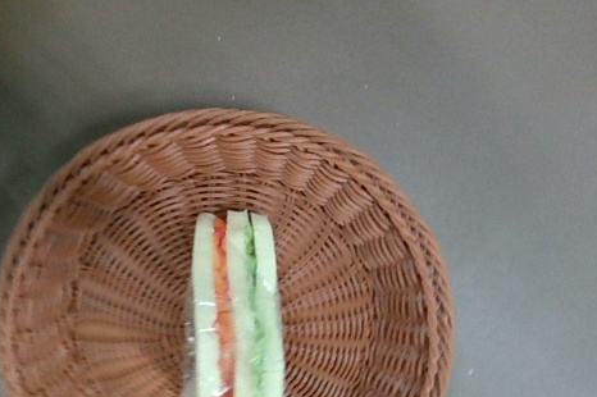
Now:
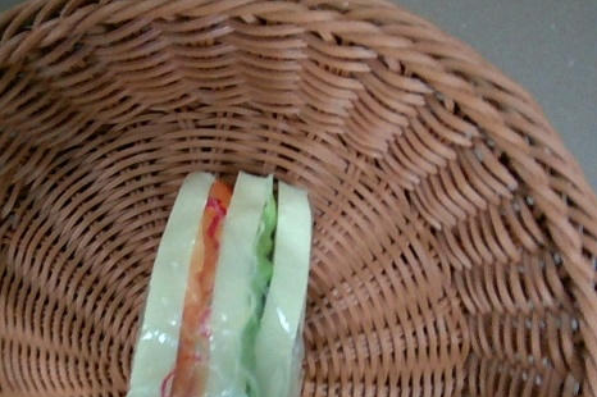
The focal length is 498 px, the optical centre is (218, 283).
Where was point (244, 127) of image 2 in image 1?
[224, 183]
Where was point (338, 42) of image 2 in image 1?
[272, 141]
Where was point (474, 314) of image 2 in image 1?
[371, 270]
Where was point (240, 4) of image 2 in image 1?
[220, 129]
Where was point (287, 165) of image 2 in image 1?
[252, 202]
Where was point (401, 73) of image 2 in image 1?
[305, 152]
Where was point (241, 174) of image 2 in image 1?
[229, 212]
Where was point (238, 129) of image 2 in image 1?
[221, 185]
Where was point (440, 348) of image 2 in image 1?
[356, 293]
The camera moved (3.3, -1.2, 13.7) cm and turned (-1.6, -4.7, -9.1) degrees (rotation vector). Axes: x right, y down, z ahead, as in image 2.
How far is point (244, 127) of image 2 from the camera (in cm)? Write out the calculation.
Same point in image 1: (224, 183)
Lens distortion: small
Corrected for the turn = (224, 183) rotated by (1.6, 4.7, 9.1) degrees = (282, 173)
Shift in y = 173 - 127 = 46 px
Pixels from centre = 173 - 283 = -110 px
Depth = (focal length * move down - pixels from centre * move ahead) / shift = (498 * (-1.2) - (-110) * 13.7) / 46 = (-597.6 - (-1507)) / 46 = 909.4 / 46 = 19.8 cm
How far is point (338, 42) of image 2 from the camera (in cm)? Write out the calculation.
Same point in image 1: (272, 141)
Lens distortion: small
Corrected for the turn = (272, 141) rotated by (1.6, 4.7, 9.1) degrees = (338, 138)
Shift in y = 138 - 42 = 96 px
Pixels from centre = 138 - 283 = -145 px
Depth = (focal length * move down - pixels from centre * move ahead) / shift = (498 * (-1.2) - (-145) * 13.7) / 96 = (-597.6 - (-1986.5)) / 96 = 1388.9 / 96 = 14.5 cm
